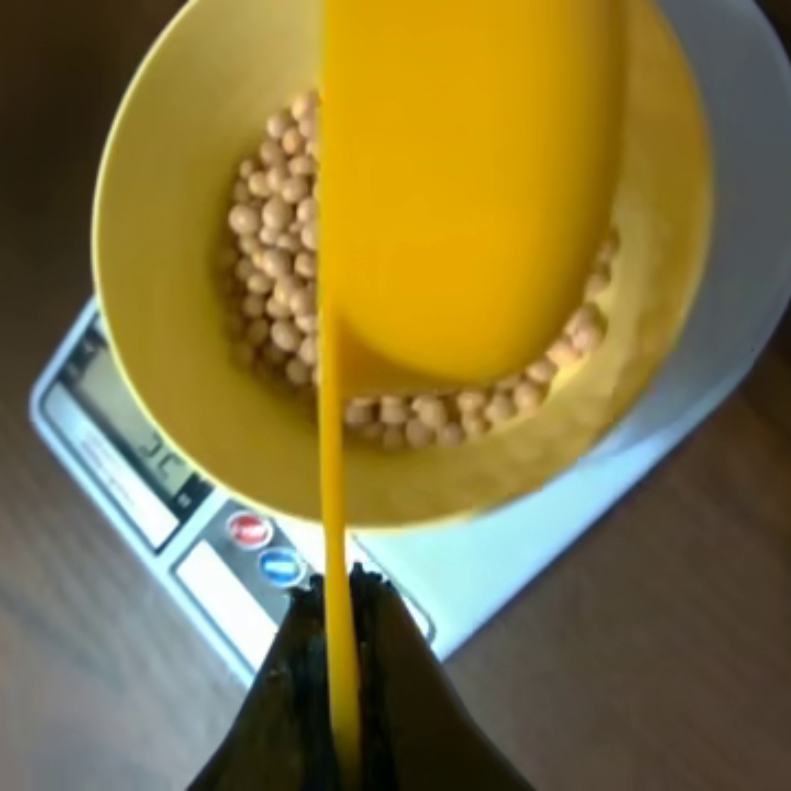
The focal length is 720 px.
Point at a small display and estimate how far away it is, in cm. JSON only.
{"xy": [99, 385], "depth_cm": 23.0}
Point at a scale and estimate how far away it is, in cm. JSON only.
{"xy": [231, 556], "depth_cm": 21.3}
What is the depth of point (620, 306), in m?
0.14
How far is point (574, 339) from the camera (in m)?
0.15
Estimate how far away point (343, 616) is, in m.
0.07
